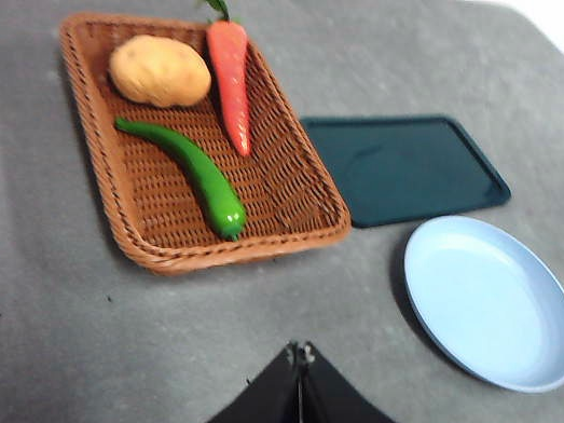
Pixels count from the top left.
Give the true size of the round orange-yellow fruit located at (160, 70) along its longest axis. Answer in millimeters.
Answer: 90mm
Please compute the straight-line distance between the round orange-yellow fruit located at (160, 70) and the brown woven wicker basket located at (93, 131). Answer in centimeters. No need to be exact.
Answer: 11cm
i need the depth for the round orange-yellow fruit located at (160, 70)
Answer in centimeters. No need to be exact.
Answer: 45cm
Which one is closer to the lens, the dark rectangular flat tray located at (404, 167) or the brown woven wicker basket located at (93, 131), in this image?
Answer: The brown woven wicker basket
